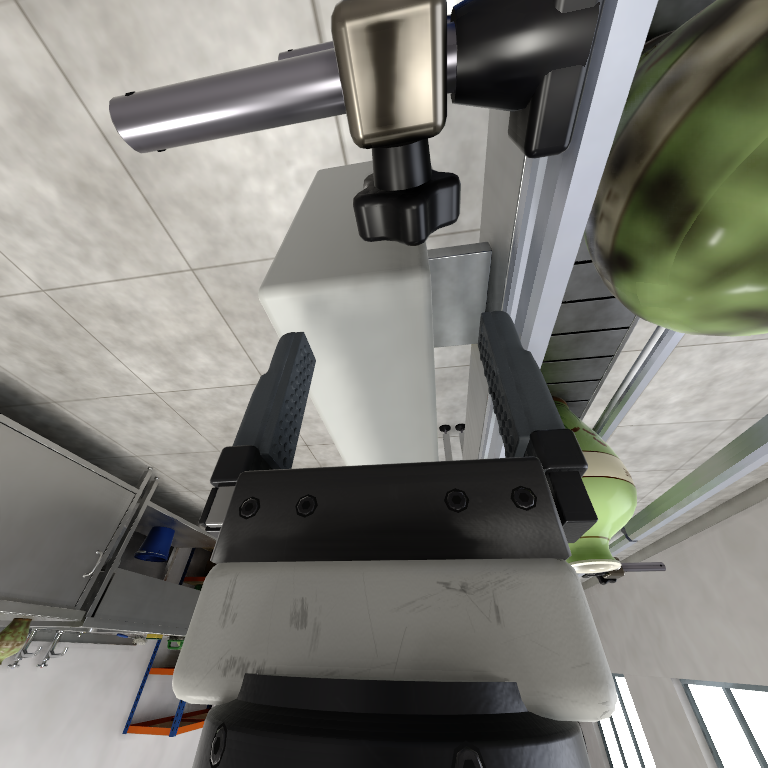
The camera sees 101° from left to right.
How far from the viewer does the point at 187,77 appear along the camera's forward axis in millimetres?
726

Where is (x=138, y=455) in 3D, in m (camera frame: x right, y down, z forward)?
(-1.651, 0.481, 2.129)

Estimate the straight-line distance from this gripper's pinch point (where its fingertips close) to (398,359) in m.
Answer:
0.064

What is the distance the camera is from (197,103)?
8.1cm

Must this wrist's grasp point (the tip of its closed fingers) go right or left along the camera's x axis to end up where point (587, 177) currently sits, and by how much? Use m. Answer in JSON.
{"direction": "right", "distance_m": 0.054}

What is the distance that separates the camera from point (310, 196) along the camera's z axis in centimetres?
24.1

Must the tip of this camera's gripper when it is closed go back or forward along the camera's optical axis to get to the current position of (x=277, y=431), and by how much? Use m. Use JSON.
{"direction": "back", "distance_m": 0.032}

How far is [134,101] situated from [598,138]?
0.396 feet

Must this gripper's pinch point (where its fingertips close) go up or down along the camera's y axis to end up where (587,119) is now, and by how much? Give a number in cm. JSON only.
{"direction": "up", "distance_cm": 4.8}

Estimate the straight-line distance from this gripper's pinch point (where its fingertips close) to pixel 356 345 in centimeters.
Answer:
5.9

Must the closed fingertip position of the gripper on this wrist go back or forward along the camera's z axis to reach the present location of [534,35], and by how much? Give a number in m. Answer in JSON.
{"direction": "back", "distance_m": 0.061}

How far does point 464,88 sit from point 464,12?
12mm

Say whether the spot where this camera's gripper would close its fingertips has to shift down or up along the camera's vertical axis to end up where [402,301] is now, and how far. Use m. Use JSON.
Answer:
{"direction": "up", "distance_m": 0.023}

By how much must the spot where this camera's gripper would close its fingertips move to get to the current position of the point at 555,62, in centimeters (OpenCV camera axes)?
(3.5, -5.3, -5.8)

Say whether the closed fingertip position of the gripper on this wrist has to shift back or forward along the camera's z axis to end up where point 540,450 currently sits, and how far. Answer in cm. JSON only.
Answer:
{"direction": "back", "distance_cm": 5.1}

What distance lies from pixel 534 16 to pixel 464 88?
17 mm

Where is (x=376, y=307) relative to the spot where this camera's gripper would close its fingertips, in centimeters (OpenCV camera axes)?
(-0.7, -2.1, 3.5)

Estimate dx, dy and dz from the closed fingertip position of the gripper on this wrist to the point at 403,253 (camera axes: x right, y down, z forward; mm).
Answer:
(7, -48, 33)

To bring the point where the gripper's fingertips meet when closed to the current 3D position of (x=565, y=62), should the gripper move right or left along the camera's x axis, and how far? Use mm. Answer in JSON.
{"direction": "right", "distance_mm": 37}

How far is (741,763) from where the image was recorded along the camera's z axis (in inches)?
107.72
